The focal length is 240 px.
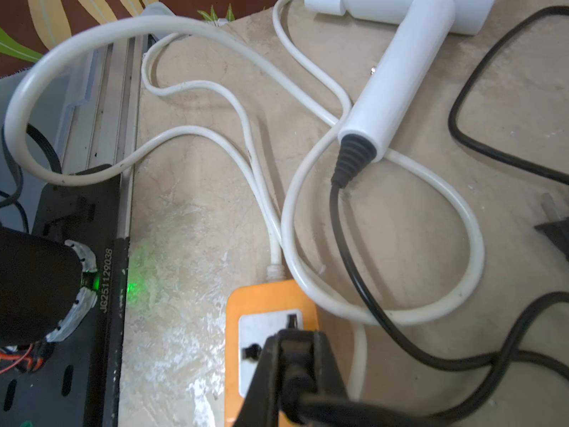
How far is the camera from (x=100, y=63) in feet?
0.971

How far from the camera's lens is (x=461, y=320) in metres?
0.132

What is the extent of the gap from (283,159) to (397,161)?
0.085 metres

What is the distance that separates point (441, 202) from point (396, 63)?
0.091 meters

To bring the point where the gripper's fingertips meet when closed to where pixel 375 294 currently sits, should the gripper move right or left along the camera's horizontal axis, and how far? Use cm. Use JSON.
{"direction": "right", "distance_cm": 5.3}

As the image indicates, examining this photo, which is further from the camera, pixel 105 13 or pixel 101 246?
pixel 105 13

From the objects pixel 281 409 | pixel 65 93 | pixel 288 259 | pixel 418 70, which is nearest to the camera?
pixel 281 409

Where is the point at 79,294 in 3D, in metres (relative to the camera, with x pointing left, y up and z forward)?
(0.136, -0.050, 0.162)

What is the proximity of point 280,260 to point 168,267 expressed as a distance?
0.086m

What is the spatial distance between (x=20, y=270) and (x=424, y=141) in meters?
0.268

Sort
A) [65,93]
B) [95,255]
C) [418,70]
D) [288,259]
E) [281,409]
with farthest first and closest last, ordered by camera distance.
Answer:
[65,93]
[95,255]
[418,70]
[288,259]
[281,409]

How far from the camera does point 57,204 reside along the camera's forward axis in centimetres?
19.9

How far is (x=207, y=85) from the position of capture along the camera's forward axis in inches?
8.52

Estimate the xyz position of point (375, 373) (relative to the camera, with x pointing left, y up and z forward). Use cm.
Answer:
(-5.1, -8.2, 13.1)

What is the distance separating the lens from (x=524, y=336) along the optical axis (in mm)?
124

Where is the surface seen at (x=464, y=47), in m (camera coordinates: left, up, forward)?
(-0.155, 0.133, 0.201)

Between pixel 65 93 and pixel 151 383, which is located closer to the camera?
pixel 151 383

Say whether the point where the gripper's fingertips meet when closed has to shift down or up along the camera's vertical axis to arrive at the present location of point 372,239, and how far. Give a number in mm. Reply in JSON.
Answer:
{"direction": "up", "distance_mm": 34}

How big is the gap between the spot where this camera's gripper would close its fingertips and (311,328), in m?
0.022

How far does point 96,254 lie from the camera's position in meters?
0.183

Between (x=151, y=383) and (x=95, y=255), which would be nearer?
(x=151, y=383)

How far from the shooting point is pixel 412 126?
0.183 metres

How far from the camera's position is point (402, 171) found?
6.71 inches

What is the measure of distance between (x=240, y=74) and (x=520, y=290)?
0.268 m

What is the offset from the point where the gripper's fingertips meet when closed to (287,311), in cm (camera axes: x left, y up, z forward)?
(0.1, 0.6, 2.2)

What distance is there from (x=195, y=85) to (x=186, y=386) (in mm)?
215

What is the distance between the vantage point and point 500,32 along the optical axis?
0.659 feet
